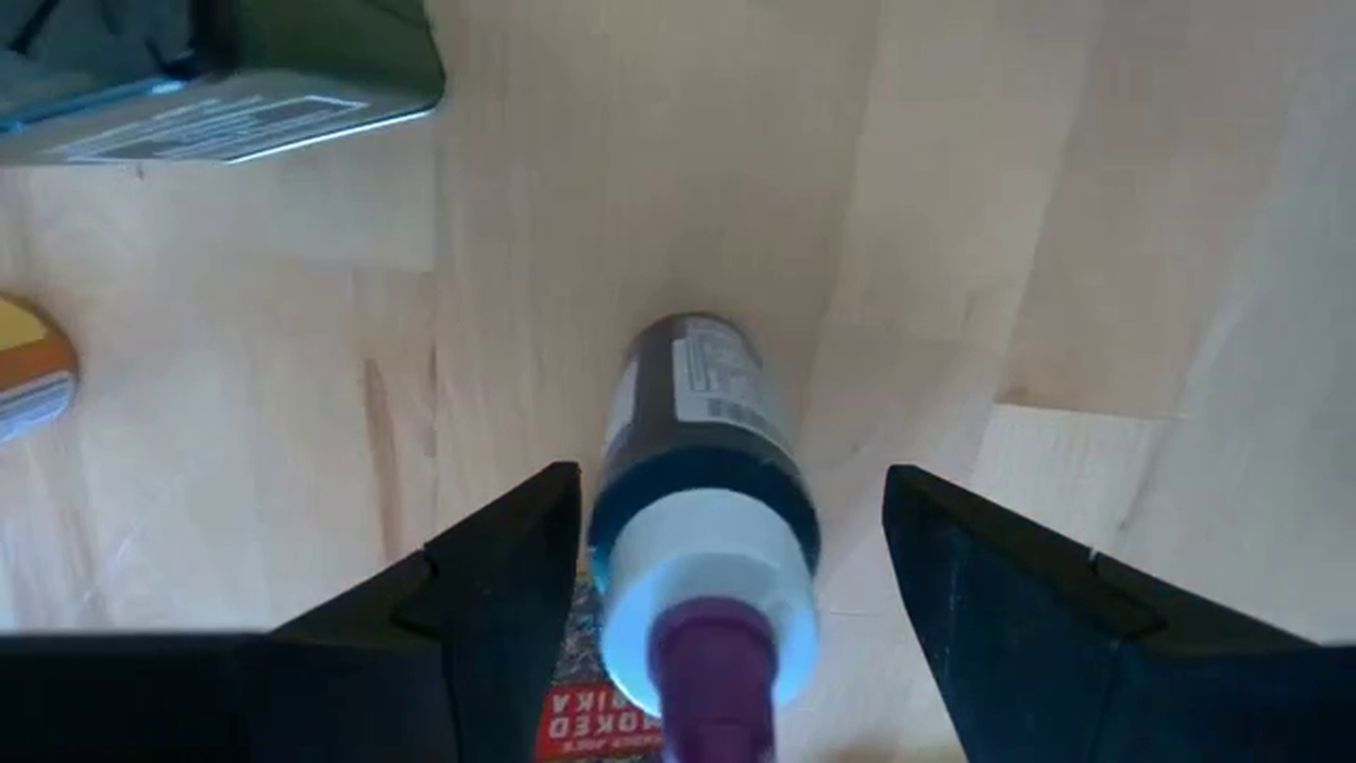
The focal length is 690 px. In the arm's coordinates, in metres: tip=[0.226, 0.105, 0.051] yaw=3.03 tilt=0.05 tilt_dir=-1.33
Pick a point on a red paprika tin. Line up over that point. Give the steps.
Red paprika tin: pixel (583, 711)
Going straight down, the gripper lands at: (743, 495)
Offset right in the picture ≈ -0.030 m
Offset up in the picture ≈ -0.061 m
Picture right, in the arm's axes = (cos(yaw), sin(yaw)) = (cos(3.03), sin(3.03)) = (-0.994, 0.111)
Picture up, in the arm's axes = (-sin(yaw), cos(yaw)) = (-0.111, -0.994)
Move = offset right × picture right + offset up × picture up = -0.030 × (-0.994, 0.111) + (-0.061) × (-0.111, -0.994) = (0.037, 0.057) m
Goal = tip + move = (0.226, 0.105) + (0.037, 0.057) = (0.263, 0.162) m
Distance to move = √(0.037² + 0.057²) = 0.068 m
Lined up before the move (within 0.02 m)? 0.068 ≥ 0.02, so no
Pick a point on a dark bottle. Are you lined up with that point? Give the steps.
Dark bottle: pixel (689, 414)
Going straight down, the gripper lands at: (743, 495)
Offset right in the picture ≈ -0.009 m
Offset up in the picture ≈ 0.013 m
Picture right, in the arm's axes = (cos(yaw), sin(yaw)) = (cos(3.03), sin(3.03)) = (-0.994, 0.111)
Picture up, in the arm's axes = (-sin(yaw), cos(yaw)) = (-0.111, -0.994)
Move = offset right × picture right + offset up × picture up = -0.009 × (-0.994, 0.111) + 0.013 × (-0.111, -0.994) = (0.008, -0.014) m
Goal = tip + move = (0.226, 0.105) + (0.008, -0.014) = (0.234, 0.091) m
Distance to move = √(0.008² + (-0.014)²) = 0.016 m
Lined up (within 0.02 m)? 0.016 < 0.02, so yes
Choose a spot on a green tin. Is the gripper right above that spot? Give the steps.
Green tin: pixel (215, 87)
Going straight down, the gripper lands at: (743, 495)
Offset right in the picture ≈ -0.067 m
Offset up in the picture ≈ 0.060 m
Picture right, in the arm's axes = (cos(yaw), sin(yaw)) = (cos(3.03), sin(3.03)) = (-0.994, 0.111)
Picture up, in the arm's axes = (-sin(yaw), cos(yaw)) = (-0.111, -0.994)
Move = offset right × picture right + offset up × picture up = -0.067 × (-0.994, 0.111) + 0.060 × (-0.111, -0.994) = (0.060, -0.067) m
Goal = tip + move = (0.226, 0.105) + (0.060, -0.067) = (0.286, 0.038) m
Distance to move = √(0.060² + (-0.067)²) = 0.090 m
Lined up (within 0.02 m)? 0.090 ≥ 0.02, so no
